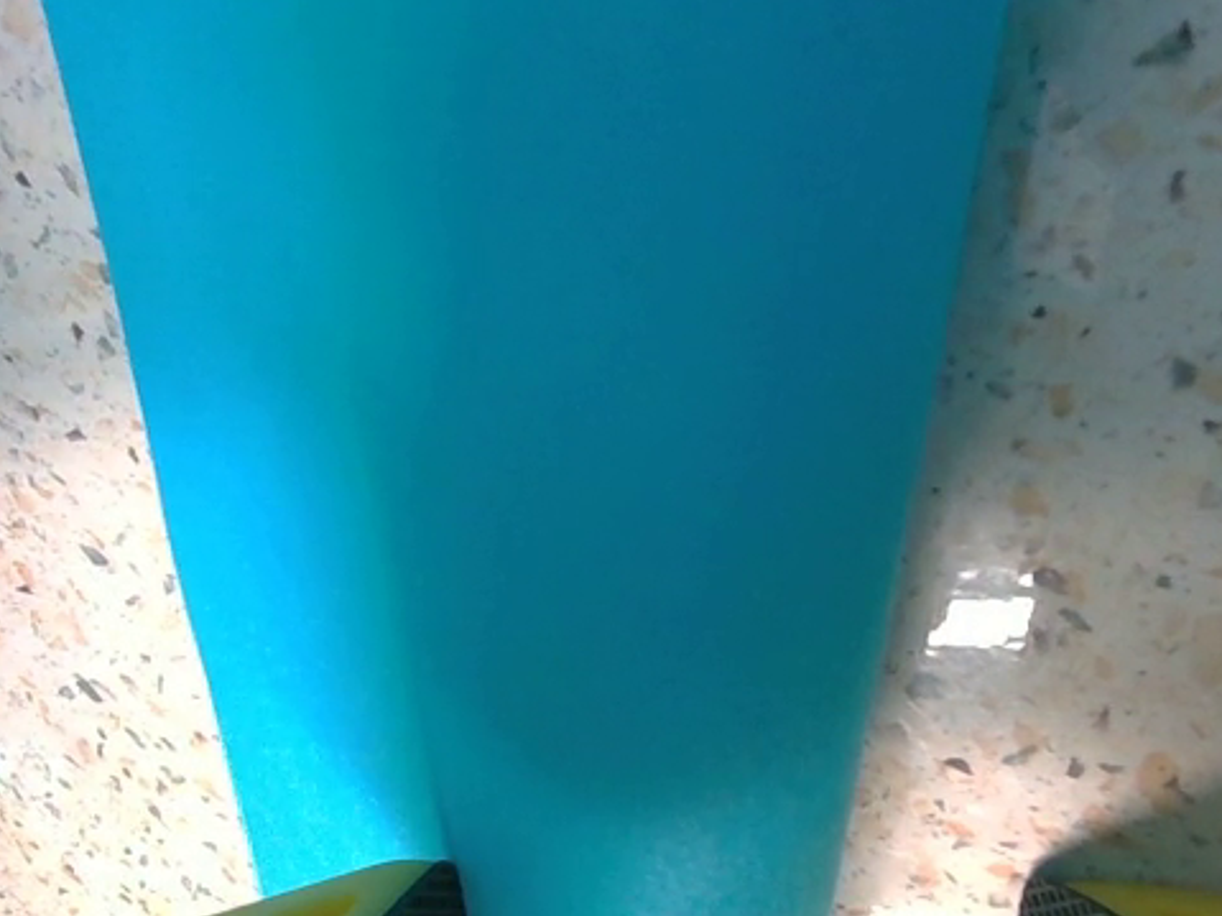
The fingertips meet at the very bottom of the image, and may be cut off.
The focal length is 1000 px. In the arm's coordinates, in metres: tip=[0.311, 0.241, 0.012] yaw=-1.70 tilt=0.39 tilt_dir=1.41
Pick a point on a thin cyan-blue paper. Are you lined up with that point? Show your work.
Thin cyan-blue paper: at (534, 236)
Going straight down, the gripper lands at: (762, 906)
Offset right in the image: about -0.019 m
Offset up in the image: about 0.060 m
Image right, in the arm's axes = (cos(yaw), sin(yaw)) = (cos(-1.70), sin(-1.70)) = (-0.129, -0.992)
Image up, in the arm's axes = (-sin(yaw), cos(yaw)) = (0.992, -0.129)
Move = offset right * image right + offset up * image up = -0.019 * (-0.129, -0.992) + 0.060 * (0.992, -0.129) = (0.062, 0.011) m
Goal = tip + move = (0.311, 0.241) + (0.062, 0.011) = (0.373, 0.252) m
Distance to move = sqrt(0.062^2 + 0.011^2) = 0.063 m
Lined up (within 0.02 m)? 0.063 >= 0.02, so no
